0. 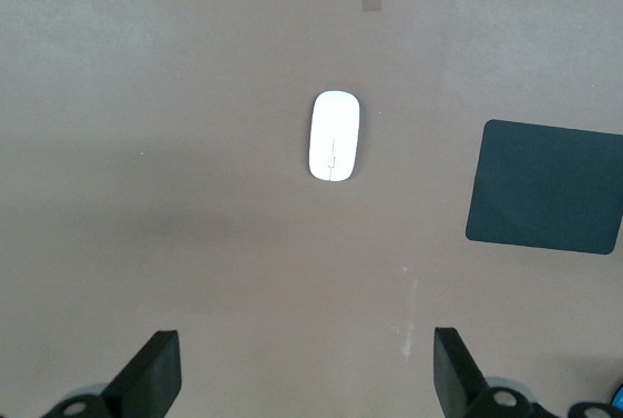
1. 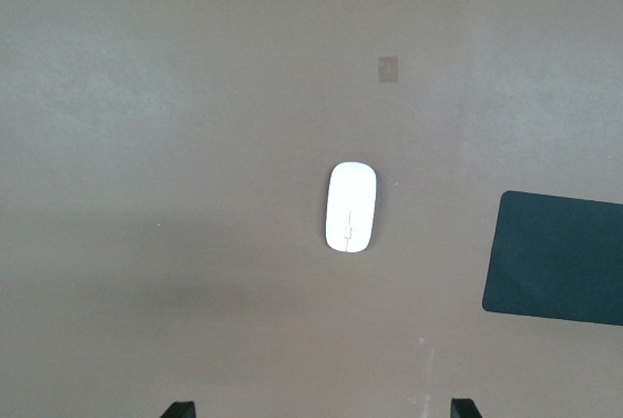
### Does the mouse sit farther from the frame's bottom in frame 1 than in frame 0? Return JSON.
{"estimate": "no"}

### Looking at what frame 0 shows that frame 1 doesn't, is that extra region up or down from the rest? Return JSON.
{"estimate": "down"}

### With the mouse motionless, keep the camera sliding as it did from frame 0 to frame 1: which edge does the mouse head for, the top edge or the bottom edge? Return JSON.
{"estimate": "the bottom edge"}

